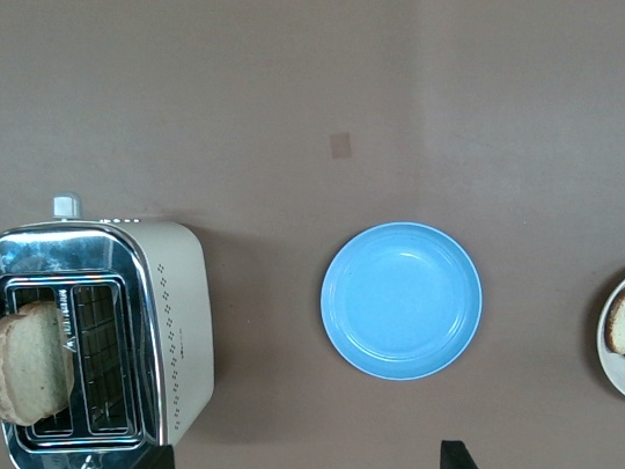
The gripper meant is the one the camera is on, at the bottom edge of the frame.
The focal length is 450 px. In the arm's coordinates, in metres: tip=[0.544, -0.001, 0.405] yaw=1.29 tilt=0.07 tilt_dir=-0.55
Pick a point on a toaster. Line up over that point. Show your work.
Toaster: pixel (125, 278)
Going straight down, the gripper lands at: (337, 282)
Error right in the picture ≈ -0.181 m
Error up in the picture ≈ 0.033 m
Picture right, in the arm's axes = (cos(yaw), sin(yaw)) = (cos(1.29), sin(1.29)) = (0.277, 0.961)
Picture up, in the arm's axes = (-sin(yaw), cos(yaw)) = (-0.961, 0.277)
Move = error right × picture right + error up × picture up = -0.181 × (0.277, 0.961) + 0.033 × (-0.961, 0.277) = (-0.082, -0.165) m
New position = tip + move = (0.544, -0.001) + (-0.082, -0.165) = (0.462, -0.166) m
Distance to move = √((-0.082)² + (-0.165)²) = 0.184 m
Lined up before moving (within 0.02 m)? 0.184 ≥ 0.02, so no
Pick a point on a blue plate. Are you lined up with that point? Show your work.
Blue plate: pixel (401, 295)
Going straight down, the gripper lands at: (337, 282)
Error right in the picture ≈ 0.080 m
Error up in the picture ≈ -0.020 m
Picture right, in the arm's axes = (cos(yaw), sin(yaw)) = (cos(1.29), sin(1.29)) = (0.277, 0.961)
Picture up, in the arm's axes = (-sin(yaw), cos(yaw)) = (-0.961, 0.277)
Move = error right × picture right + error up × picture up = 0.080 × (0.277, 0.961) + (-0.020) × (-0.961, 0.277) = (0.041, 0.071) m
New position = tip + move = (0.544, -0.001) + (0.041, 0.071) = (0.585, 0.070) m
Distance to move = √(0.041² + 0.071²) = 0.082 m
Lined up (within 0.02 m)? 0.082 ≥ 0.02, so no
